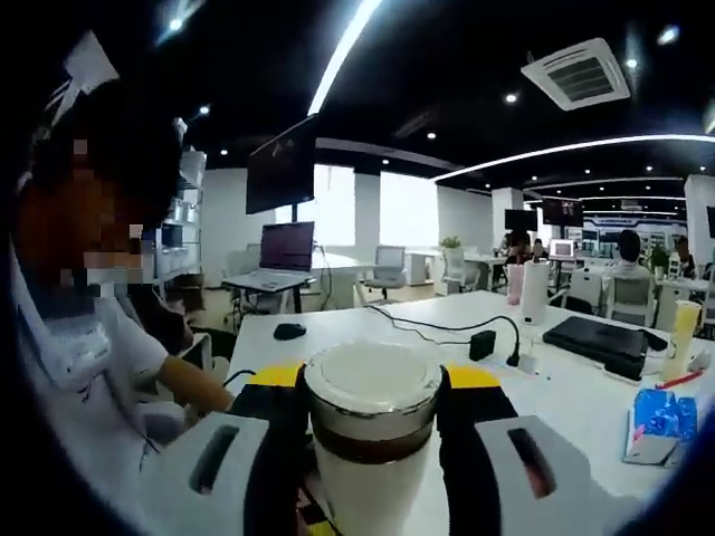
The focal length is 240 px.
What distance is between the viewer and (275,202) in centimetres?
96.2

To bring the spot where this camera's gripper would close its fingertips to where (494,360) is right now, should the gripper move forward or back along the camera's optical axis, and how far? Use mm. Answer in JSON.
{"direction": "forward", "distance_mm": 338}

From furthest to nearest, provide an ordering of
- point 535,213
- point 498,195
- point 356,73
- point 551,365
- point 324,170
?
point 498,195 → point 324,170 → point 535,213 → point 356,73 → point 551,365

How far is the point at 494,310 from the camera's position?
84.2 centimetres

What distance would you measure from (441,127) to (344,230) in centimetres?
275.9

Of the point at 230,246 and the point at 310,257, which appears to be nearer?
the point at 310,257

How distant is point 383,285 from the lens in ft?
10.44

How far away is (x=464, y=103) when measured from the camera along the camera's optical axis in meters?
2.44

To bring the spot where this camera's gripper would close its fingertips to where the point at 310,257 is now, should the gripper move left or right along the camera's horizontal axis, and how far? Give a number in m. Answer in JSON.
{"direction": "left", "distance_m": 0.263}

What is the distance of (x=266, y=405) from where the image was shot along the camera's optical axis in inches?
2.62

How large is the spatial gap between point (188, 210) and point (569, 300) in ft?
14.04

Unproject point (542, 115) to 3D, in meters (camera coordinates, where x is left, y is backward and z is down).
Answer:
(-2.371, -2.116, -1.989)

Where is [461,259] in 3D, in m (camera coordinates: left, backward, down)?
(-1.363, -3.312, -0.008)

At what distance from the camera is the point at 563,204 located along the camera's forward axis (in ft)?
6.84

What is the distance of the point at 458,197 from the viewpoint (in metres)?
5.65

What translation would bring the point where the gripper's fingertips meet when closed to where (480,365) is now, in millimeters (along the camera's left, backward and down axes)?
(-238, -322, 182)

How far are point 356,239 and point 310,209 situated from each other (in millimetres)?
1164

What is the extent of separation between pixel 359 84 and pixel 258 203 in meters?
2.28

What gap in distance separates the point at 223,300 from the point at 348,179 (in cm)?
342.9

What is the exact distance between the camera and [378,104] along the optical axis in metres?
2.75

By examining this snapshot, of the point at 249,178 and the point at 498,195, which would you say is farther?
the point at 498,195

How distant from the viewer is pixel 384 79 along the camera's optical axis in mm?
2180

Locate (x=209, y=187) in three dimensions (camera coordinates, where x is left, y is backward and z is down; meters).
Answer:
(3.210, -3.763, -1.465)

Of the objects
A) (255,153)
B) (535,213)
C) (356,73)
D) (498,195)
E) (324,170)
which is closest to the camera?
(255,153)

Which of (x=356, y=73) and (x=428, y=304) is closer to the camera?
(x=428, y=304)

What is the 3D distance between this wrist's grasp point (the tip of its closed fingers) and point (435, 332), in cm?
59.6

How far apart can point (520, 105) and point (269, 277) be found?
3.37 meters
